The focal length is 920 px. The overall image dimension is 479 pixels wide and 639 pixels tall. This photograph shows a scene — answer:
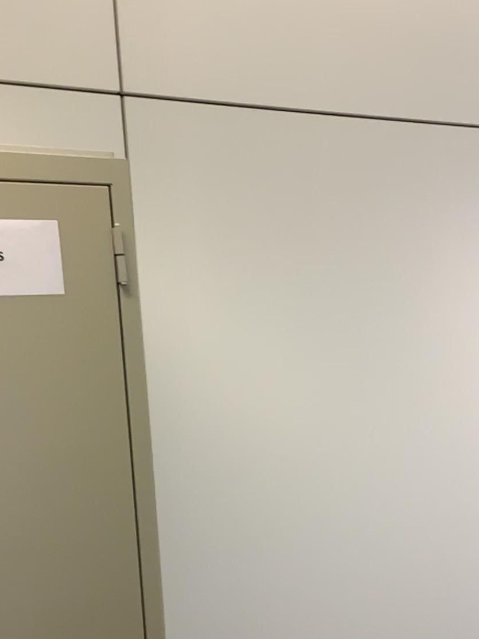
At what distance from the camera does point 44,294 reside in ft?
4.37

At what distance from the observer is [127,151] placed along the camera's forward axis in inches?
77.3

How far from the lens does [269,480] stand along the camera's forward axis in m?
2.11

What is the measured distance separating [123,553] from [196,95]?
1095 millimetres

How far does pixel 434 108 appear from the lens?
2440mm

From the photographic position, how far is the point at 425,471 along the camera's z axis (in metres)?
2.37

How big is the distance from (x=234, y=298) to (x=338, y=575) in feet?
2.38

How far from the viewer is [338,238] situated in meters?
2.26

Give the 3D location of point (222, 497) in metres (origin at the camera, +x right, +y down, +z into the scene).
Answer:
(-0.04, 0.40, 2.04)

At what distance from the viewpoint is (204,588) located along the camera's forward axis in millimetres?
2008

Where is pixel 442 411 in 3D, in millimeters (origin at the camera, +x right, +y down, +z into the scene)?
(538, 242, 2414)

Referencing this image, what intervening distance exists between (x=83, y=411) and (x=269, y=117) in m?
1.05

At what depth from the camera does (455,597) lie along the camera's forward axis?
7.90ft

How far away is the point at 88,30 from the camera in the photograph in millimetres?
1933

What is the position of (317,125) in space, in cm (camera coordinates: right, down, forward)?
(19, -46, 224)

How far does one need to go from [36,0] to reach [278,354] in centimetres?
90

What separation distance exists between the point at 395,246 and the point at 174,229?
63 cm
